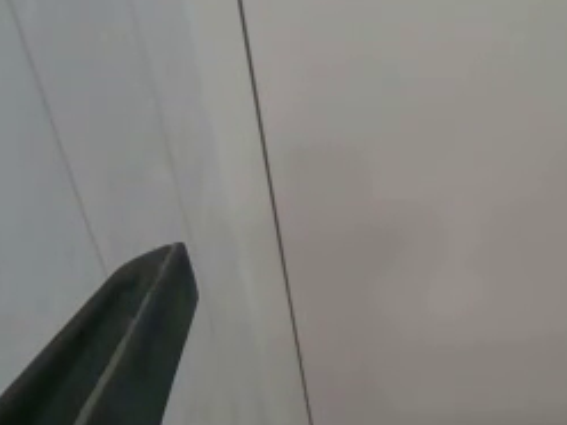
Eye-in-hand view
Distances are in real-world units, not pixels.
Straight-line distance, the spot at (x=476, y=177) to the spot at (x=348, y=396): 240 mm.
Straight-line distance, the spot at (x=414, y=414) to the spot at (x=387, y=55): 335 mm.
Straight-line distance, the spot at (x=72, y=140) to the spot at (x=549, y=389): 477 mm.
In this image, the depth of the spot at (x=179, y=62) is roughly 461 mm.
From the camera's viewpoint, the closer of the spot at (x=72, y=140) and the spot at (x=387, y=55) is the spot at (x=72, y=140).
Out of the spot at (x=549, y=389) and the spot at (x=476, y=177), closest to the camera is the spot at (x=476, y=177).
